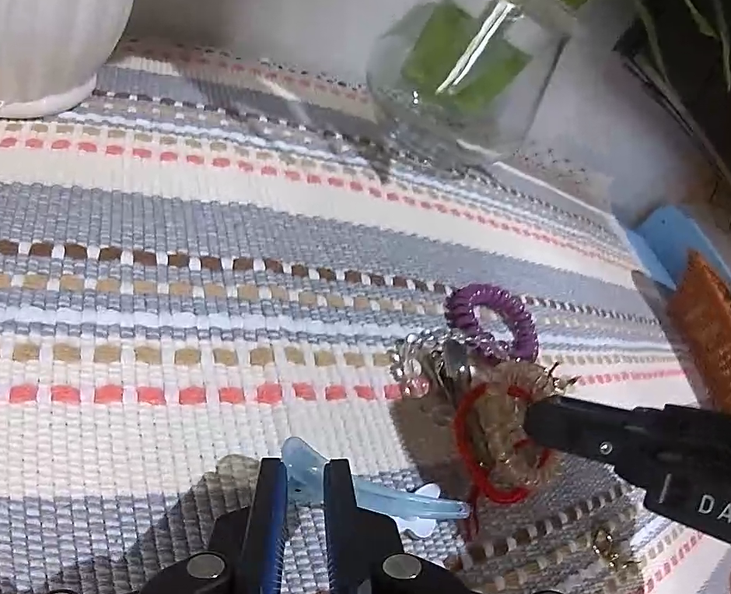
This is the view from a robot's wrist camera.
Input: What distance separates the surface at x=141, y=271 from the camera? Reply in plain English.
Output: The image puts the surface at x=141, y=271 at a depth of 15.8 cm.
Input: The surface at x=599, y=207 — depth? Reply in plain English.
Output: Looking through the camera, the surface at x=599, y=207 is about 53.8 cm away.
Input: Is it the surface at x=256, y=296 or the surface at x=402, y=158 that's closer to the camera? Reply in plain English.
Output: Comparing how far the surface at x=256, y=296 and the surface at x=402, y=158 are from the camera, the nearer is the surface at x=256, y=296.
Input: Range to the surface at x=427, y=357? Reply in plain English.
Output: Along the camera's viewing axis, the surface at x=427, y=357 is 20.2 cm out.
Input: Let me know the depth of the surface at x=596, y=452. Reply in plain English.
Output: Seen from the camera, the surface at x=596, y=452 lies at a depth of 16.1 cm.
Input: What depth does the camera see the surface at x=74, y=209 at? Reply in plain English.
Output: Measured from the camera, the surface at x=74, y=209 is 15.8 cm away.
